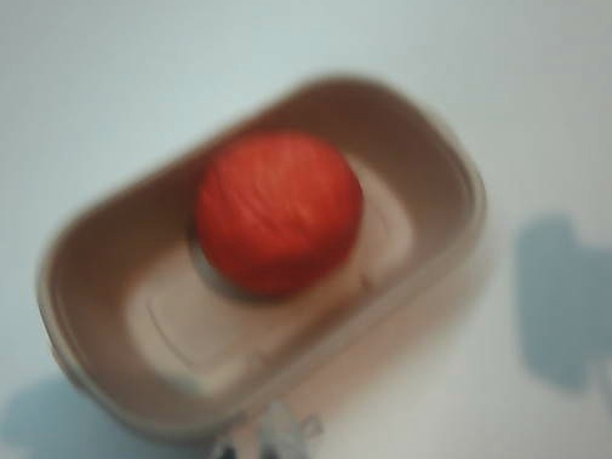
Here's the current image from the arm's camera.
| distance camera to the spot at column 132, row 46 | 0.315 m |
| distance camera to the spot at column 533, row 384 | 0.259 m |
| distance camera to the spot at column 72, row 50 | 0.312 m |
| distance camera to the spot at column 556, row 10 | 0.342 m |
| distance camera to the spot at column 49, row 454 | 0.237 m |
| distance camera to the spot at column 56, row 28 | 0.317 m |
